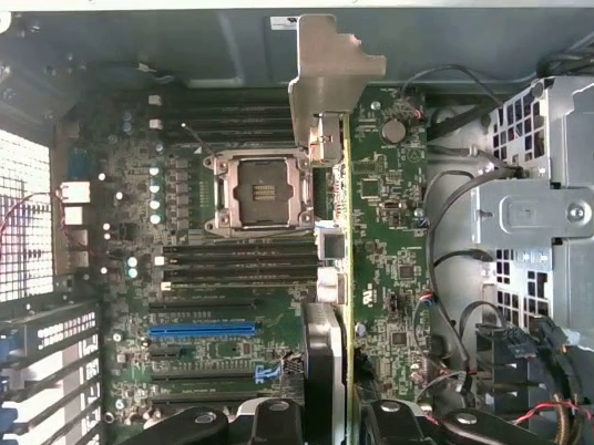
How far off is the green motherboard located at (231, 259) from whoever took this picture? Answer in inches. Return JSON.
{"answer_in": 14.7}

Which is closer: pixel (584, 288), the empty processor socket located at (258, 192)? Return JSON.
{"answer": "pixel (584, 288)"}

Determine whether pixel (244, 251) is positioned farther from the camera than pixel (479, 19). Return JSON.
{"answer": true}

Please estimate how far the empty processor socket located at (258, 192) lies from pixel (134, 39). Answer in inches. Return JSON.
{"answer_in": 5.8}

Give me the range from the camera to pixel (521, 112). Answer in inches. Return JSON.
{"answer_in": 13.5}

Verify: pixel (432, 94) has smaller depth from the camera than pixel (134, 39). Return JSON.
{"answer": false}

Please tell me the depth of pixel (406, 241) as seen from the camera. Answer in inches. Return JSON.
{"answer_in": 14.9}

